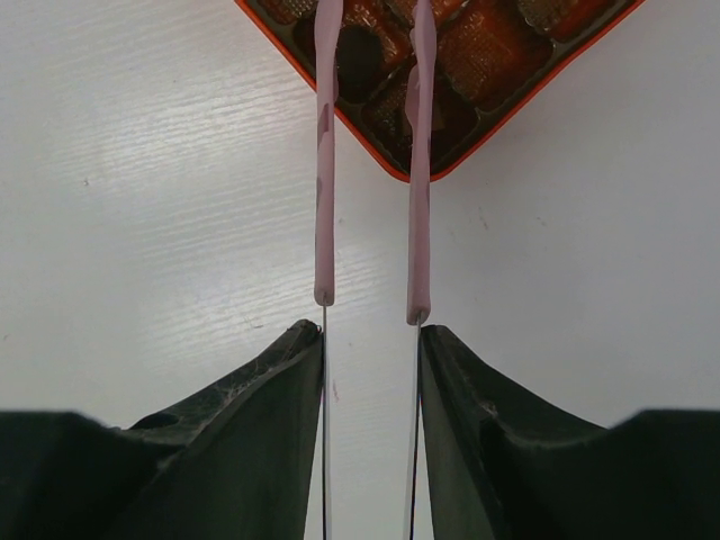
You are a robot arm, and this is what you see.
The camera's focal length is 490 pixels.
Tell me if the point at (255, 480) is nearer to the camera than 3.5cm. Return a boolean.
False

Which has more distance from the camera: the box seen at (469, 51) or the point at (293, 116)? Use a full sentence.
Comparing how far the point at (293, 116) and the box seen at (469, 51) are from the camera, the farther is the point at (293, 116).

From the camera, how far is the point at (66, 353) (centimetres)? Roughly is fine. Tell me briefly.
The camera is separated from the point at (66, 353) by 31cm.

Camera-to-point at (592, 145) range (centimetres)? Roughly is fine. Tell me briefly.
Measured from the camera, the point at (592, 145) is 27cm away.

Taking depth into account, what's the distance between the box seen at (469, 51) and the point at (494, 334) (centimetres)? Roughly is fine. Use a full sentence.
The straight-line distance between the box seen at (469, 51) and the point at (494, 334) is 17cm.

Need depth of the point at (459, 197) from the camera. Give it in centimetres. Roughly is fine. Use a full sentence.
In camera coordinates, the point at (459, 197) has a depth of 28cm.

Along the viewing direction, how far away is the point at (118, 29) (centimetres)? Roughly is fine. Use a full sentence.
The photo places the point at (118, 29) at a depth of 25cm.

